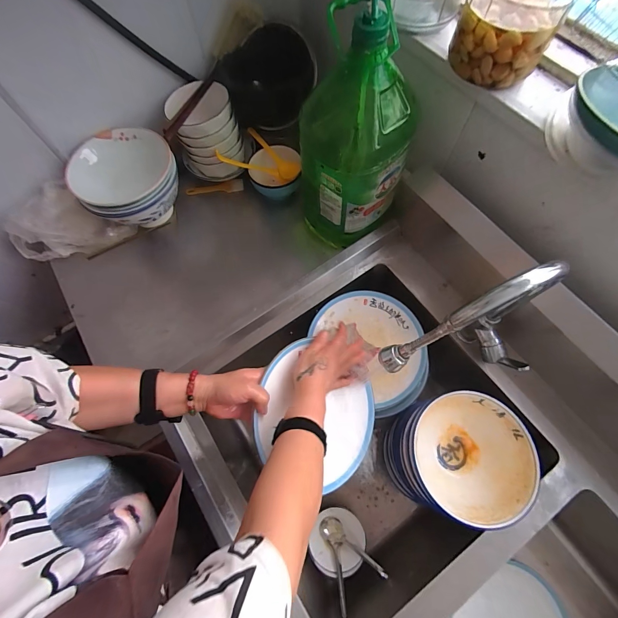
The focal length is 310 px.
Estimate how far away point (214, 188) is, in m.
0.843
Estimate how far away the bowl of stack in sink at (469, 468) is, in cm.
55.4
